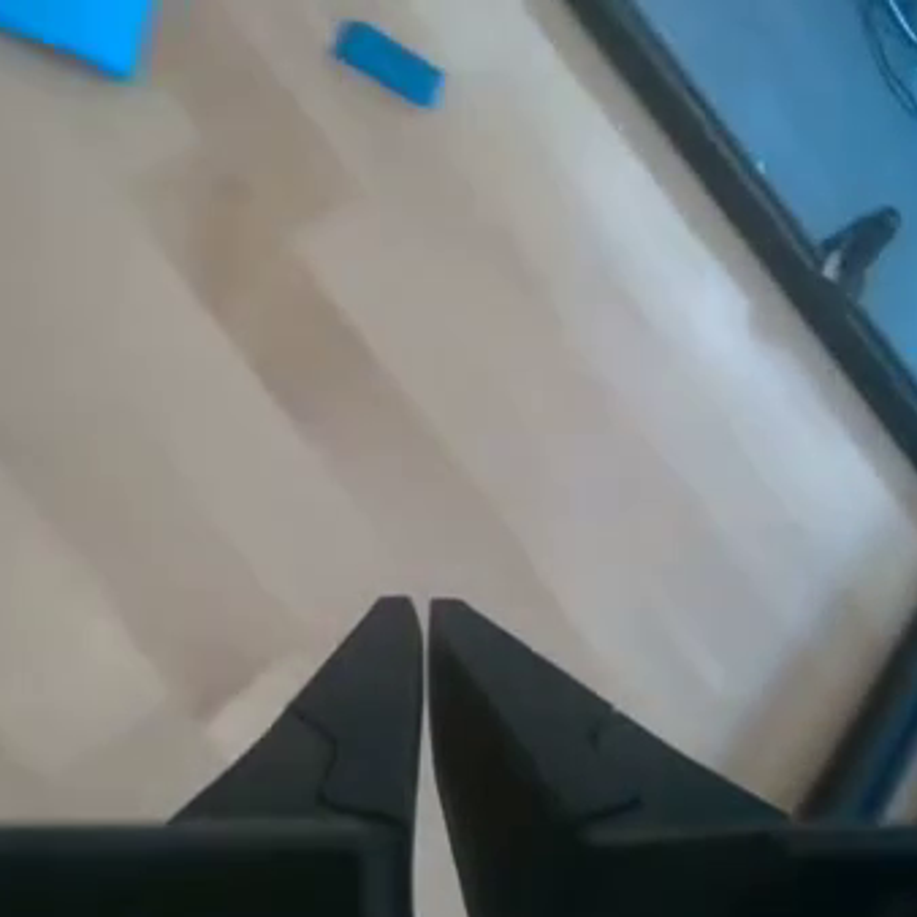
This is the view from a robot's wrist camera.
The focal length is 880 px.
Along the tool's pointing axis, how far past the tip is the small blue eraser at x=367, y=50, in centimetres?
Approximately 34.5 cm
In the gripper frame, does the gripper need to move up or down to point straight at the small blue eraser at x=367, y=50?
Up
